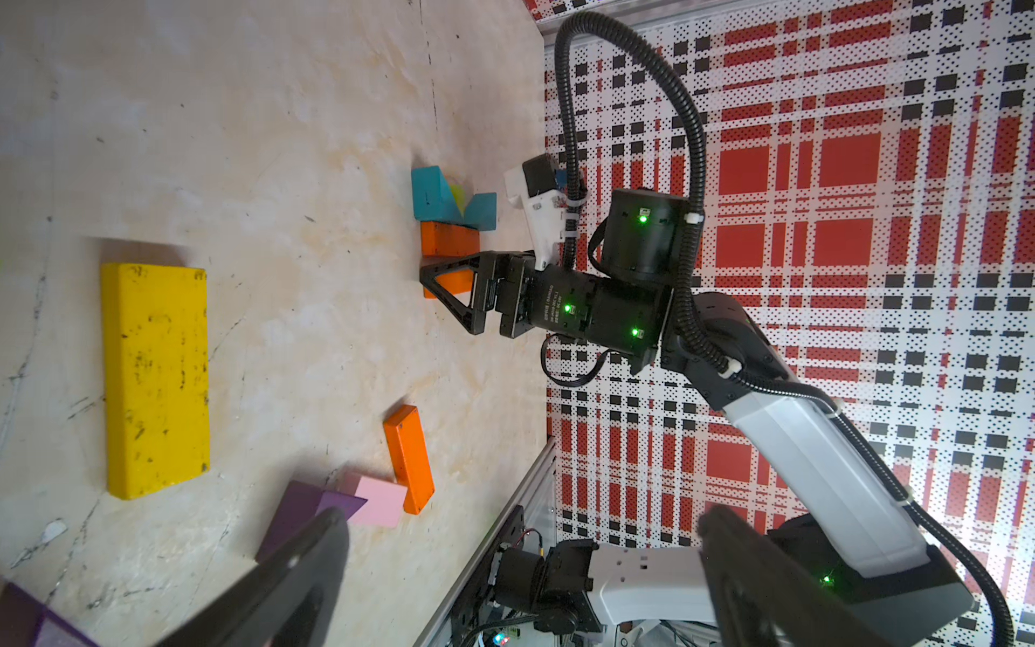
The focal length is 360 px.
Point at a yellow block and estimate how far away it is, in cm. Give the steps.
Pixel: (157, 380)
Endpoints: (153, 265), (158, 490)
Size in pixels = √((158 - 153)² + (490 - 265)²) = 225 px
Real size ≈ 8.8 cm
Distance = focal length × real size / size in pixels = 360 × 8.8 / 225 = 14.1 cm
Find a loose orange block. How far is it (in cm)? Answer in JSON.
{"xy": [408, 459], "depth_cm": 30.4}
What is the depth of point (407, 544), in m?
0.33
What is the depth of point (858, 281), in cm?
55.1
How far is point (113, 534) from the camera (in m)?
0.15
